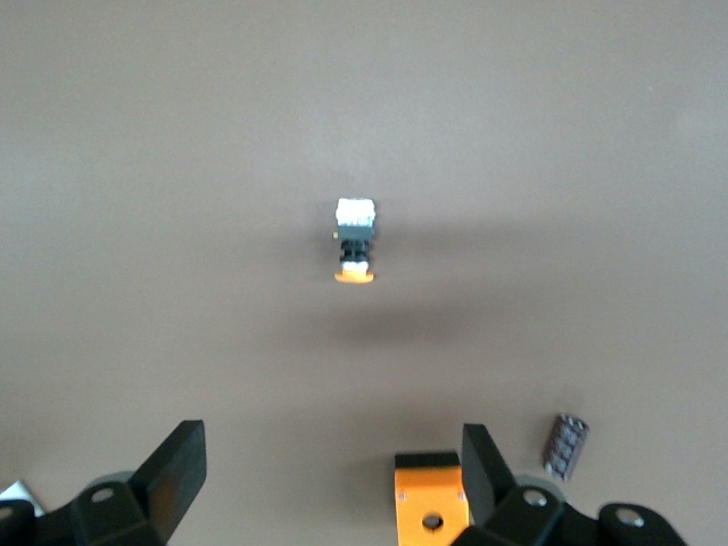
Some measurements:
Query: Camera distance of the point at 354,241?
Result: About 42.8 centimetres
Query: Tell me the distance from the viewpoint to the point at 478,356.
Result: About 46.6 centimetres
Query: How far into the scene is the point at 98,381, counting from the camera?
Result: About 49.6 centimetres
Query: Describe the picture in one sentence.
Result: A black robot gripper is poised over a plain grey surface holding a few small objects, including a small white, black and yellow-orange item in the middle, an orange block with a hole, and a dark patterned cylinder.
Query: depth of the point at 430,503
Result: About 43.4 centimetres
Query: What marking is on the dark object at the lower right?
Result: Rows of small pale marks
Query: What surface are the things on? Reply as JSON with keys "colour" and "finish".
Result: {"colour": "grey", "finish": "plain and smooth"}
